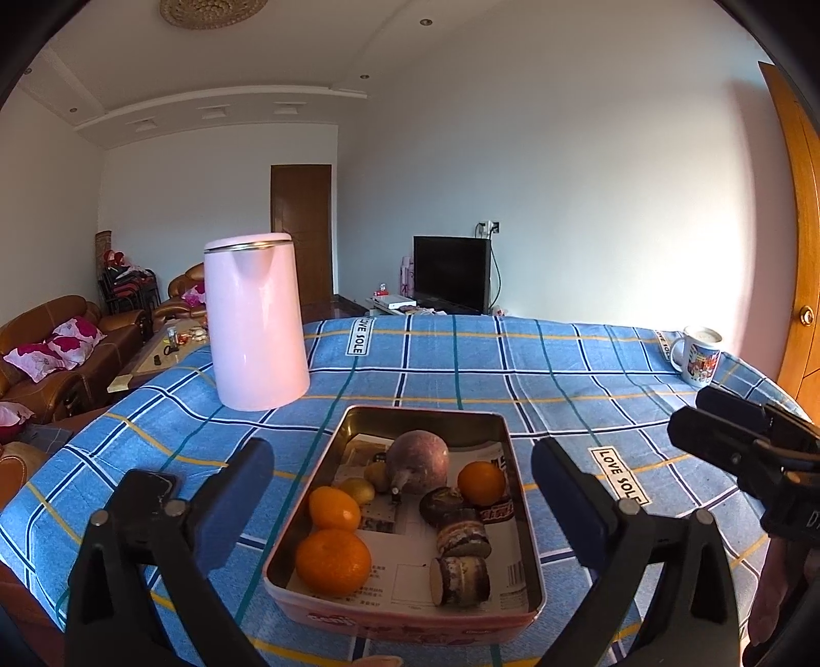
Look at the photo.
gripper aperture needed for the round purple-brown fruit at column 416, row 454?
About 46 mm.
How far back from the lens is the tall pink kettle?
About 335 mm.
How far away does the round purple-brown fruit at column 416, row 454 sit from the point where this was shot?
About 216 mm.
